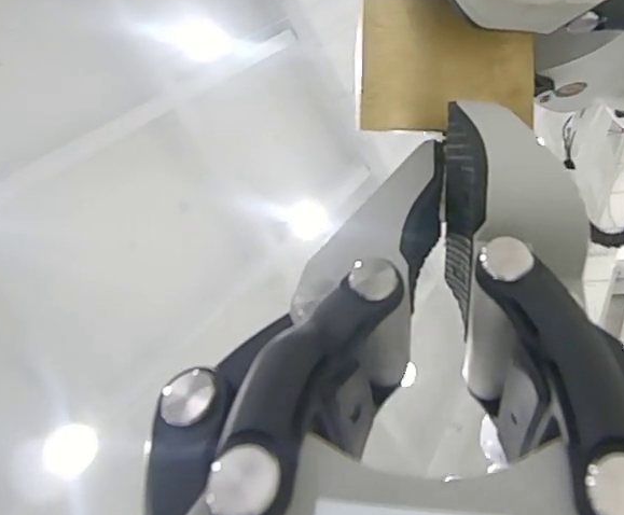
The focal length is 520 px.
Of the spot at pixel [10, 472] and the spot at pixel [505, 209], the one farther from the camera is the spot at pixel [10, 472].
Of the spot at pixel [36, 47] and the spot at pixel [281, 88], the lower depth value goes to the spot at pixel [36, 47].
The estimated depth of the spot at pixel [402, 211] from the camera is 0.10m.
Along the camera's viewing axis, the spot at pixel [249, 14] is 3.48m out.
From the lens, the spot at pixel [574, 51] is about 0.13m away.
